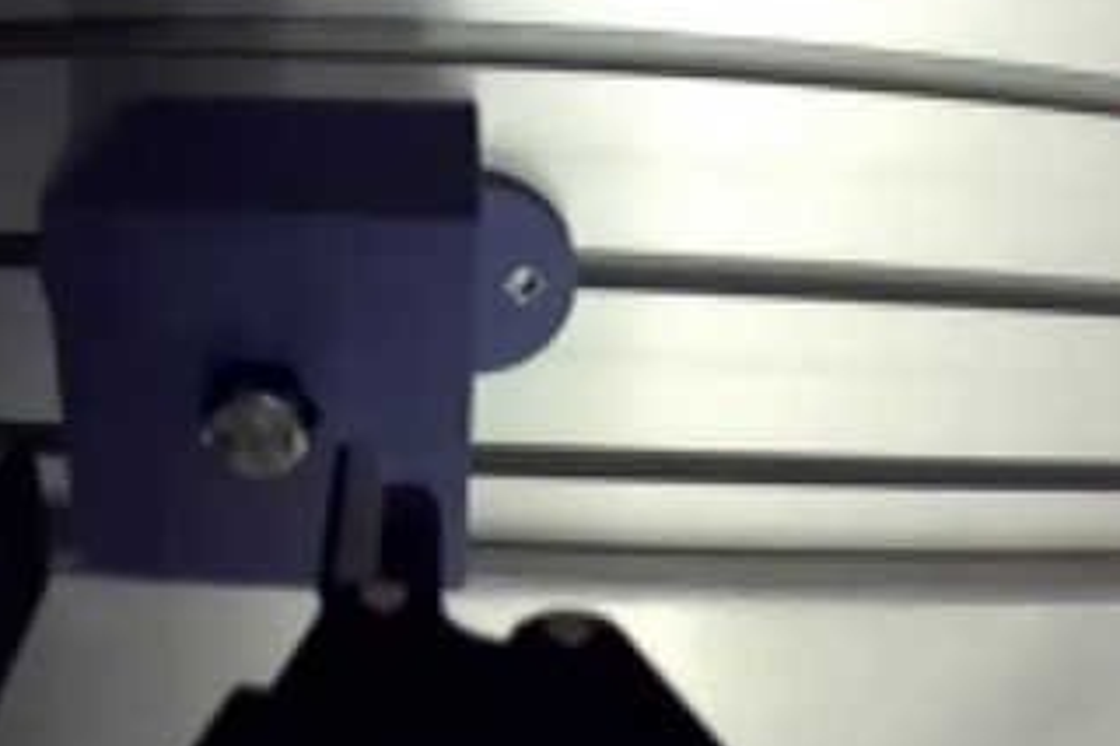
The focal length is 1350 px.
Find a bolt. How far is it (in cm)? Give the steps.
Pixel: (260, 443)
Edges: (204, 434), (306, 434)
Size in pixels = 306 - 204 = 102 px
Physical size ≈ 1.8 cm
Depth = focal length · physical size / size in pixels = 1350 · 1.8 / 102 = 23.8 cm
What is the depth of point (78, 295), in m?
0.227
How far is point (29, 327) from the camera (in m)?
0.309
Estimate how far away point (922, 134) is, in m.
0.278
